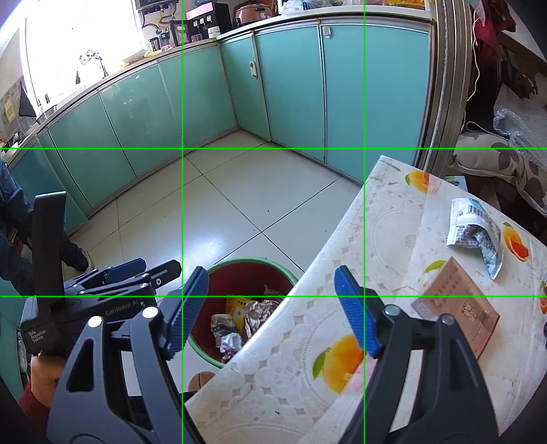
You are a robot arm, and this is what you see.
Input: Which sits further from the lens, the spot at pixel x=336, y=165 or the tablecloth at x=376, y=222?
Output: The spot at pixel x=336, y=165
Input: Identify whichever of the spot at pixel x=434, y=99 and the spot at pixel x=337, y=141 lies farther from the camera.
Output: The spot at pixel x=337, y=141
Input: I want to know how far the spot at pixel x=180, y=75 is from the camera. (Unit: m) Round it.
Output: 1.01 meters
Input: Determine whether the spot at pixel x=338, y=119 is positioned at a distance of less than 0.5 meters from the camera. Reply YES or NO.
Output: NO
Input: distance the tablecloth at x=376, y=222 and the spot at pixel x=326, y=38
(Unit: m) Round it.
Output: 0.74 meters
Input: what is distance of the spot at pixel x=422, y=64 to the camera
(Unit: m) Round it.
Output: 0.36 meters
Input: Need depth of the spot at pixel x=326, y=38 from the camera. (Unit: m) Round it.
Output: 0.54 meters
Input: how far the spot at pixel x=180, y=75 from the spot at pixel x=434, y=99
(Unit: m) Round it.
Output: 1.32 meters
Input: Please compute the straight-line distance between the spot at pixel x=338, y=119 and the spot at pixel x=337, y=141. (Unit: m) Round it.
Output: 0.10 meters
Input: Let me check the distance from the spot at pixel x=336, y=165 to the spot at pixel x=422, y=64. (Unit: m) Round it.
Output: 0.61 meters
